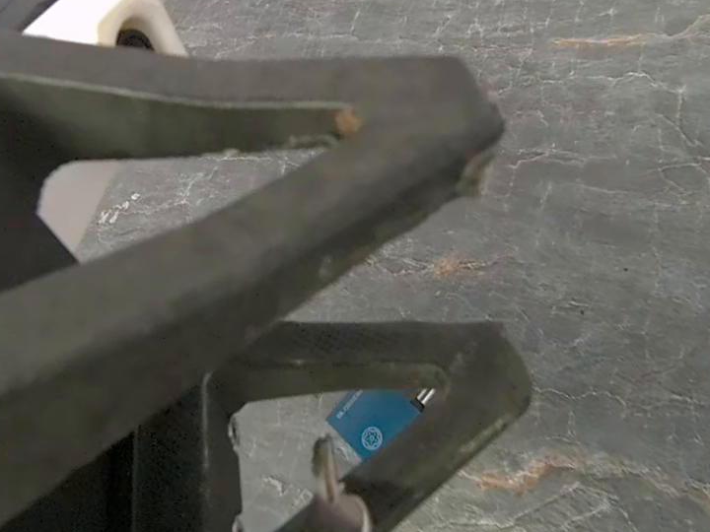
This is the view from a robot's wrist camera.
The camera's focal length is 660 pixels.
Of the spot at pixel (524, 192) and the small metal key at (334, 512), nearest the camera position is the small metal key at (334, 512).
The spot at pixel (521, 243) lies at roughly fifteen inches from the camera.
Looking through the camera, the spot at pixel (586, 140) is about fifteen inches away.
